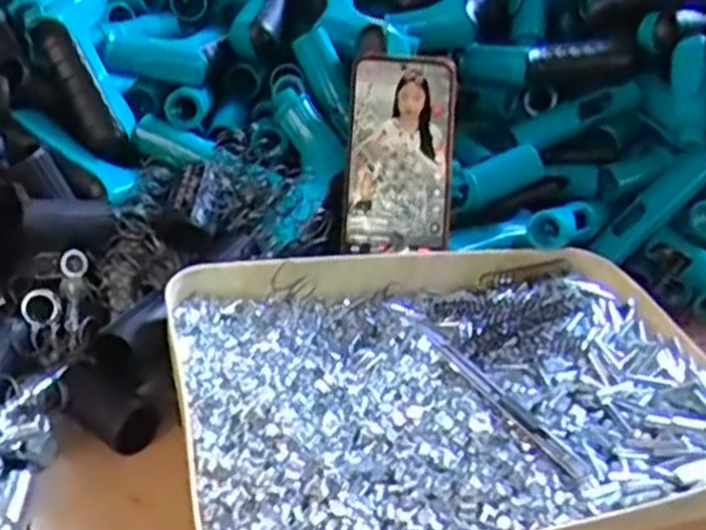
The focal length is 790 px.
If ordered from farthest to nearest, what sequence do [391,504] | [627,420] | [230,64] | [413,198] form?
[230,64]
[413,198]
[627,420]
[391,504]

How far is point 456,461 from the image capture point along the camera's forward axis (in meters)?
0.404

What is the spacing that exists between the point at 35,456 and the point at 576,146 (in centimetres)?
54.2

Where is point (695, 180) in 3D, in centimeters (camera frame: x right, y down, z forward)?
(27.9, -6.9, 64.4)

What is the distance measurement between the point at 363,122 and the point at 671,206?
0.259 m

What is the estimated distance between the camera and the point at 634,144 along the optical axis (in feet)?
2.311

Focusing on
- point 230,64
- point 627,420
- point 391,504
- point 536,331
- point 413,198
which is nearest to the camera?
point 391,504

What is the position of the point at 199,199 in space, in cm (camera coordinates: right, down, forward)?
(-10.8, -4.6, 55.5)

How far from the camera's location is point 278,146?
637mm

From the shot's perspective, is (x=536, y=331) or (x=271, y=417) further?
(x=536, y=331)

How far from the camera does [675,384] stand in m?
0.482

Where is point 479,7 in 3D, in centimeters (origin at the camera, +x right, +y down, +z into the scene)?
(11.6, -23.6, 72.2)

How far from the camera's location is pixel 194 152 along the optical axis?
593 mm

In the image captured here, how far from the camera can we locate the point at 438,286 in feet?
1.898

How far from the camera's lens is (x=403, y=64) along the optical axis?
0.624m

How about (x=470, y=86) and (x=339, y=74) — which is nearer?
(x=339, y=74)

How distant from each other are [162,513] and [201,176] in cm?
24.3

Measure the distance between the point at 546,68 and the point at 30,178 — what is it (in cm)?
42.9

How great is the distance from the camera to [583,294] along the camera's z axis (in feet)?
1.876

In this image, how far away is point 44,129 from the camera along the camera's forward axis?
58.6 cm

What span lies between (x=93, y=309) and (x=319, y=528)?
9.57 inches

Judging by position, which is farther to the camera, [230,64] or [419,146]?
[230,64]

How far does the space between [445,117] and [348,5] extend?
0.157 metres
